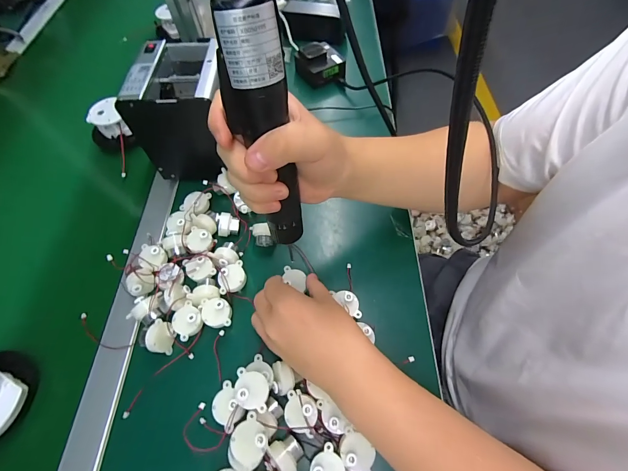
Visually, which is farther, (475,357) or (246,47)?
(475,357)

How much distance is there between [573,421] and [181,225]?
17.53 inches

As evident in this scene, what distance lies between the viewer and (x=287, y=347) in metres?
0.292

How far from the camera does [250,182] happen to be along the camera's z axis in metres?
0.240

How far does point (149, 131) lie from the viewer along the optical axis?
1.289ft

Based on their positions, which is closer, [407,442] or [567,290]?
[407,442]

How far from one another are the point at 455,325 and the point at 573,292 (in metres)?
0.187

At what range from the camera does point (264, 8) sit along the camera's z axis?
0.550 feet

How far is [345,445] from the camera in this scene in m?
0.291

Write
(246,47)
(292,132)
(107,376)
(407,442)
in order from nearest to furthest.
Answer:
(246,47)
(292,132)
(407,442)
(107,376)

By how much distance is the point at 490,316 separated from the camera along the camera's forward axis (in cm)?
36.6

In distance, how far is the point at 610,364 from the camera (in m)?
0.235

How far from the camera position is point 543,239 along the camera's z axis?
309mm

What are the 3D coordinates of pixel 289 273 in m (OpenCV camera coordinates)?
(-0.030, 0.046, 0.376)

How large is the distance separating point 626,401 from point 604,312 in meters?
0.063

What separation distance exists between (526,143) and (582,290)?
5.91 inches

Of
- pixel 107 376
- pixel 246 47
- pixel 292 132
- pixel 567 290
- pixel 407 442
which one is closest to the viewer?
pixel 246 47

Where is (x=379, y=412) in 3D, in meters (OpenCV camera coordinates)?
(0.054, 0.146, 0.257)

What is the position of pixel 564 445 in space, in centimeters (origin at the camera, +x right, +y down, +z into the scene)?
(20.6, 17.3, 25.6)

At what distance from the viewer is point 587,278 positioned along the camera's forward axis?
264mm

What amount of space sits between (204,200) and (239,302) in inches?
5.95

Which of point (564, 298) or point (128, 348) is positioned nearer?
point (564, 298)

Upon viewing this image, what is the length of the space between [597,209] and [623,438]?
0.169 metres
